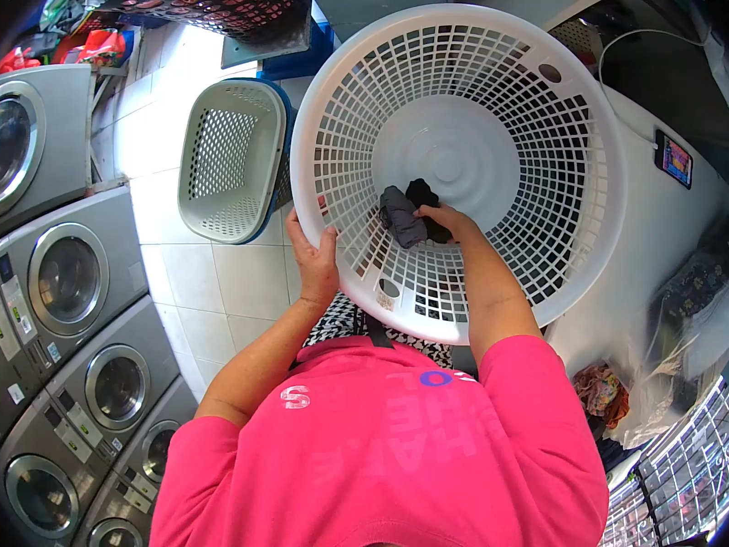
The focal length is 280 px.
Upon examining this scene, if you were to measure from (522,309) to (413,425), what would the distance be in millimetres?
177

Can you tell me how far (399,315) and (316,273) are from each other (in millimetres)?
128

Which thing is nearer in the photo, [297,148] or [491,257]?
[297,148]

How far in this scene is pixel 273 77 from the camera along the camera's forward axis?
92.1 cm

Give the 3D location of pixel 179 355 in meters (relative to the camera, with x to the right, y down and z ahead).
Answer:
(-1.451, 0.624, 1.767)

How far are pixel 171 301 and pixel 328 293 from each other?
1.70 metres

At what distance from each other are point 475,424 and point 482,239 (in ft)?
0.93

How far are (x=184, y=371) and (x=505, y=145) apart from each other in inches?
99.48

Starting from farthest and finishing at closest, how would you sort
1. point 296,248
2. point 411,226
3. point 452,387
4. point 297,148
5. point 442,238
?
point 442,238, point 411,226, point 296,248, point 297,148, point 452,387

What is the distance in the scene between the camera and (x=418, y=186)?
22.41 inches

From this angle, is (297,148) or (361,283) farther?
(361,283)

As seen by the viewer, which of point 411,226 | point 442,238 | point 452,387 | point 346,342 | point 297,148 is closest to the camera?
point 452,387

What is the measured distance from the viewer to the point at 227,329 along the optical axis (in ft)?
5.07

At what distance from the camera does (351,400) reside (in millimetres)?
231

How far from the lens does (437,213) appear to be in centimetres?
50.7

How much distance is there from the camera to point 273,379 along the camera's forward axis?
0.32 m

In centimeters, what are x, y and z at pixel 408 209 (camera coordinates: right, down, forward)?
(8.9, -12.9, 54.9)

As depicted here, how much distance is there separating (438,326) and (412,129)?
1.363 ft

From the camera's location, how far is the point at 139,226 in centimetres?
138.2

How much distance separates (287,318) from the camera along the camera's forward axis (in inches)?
13.23

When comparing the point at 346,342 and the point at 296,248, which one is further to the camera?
the point at 346,342

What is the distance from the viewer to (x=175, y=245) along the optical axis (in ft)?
4.45

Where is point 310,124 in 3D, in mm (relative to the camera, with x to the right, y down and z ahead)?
(-64, -179, 296)
